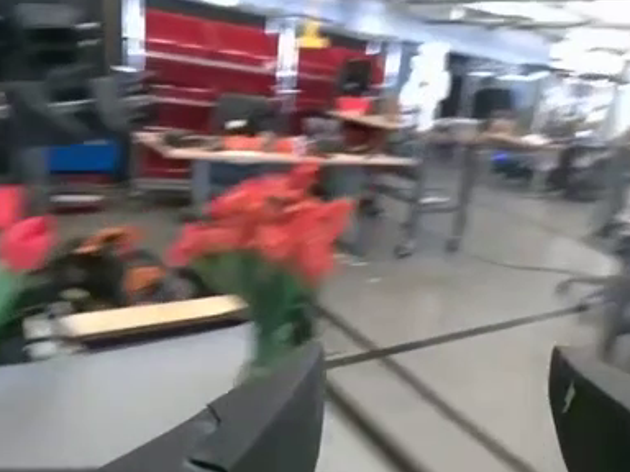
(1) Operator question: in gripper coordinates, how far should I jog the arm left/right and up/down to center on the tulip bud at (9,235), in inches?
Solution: Move the gripper 11.7 in left and 2.3 in down.
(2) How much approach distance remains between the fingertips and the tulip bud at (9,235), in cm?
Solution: Looks like 28.2 cm.
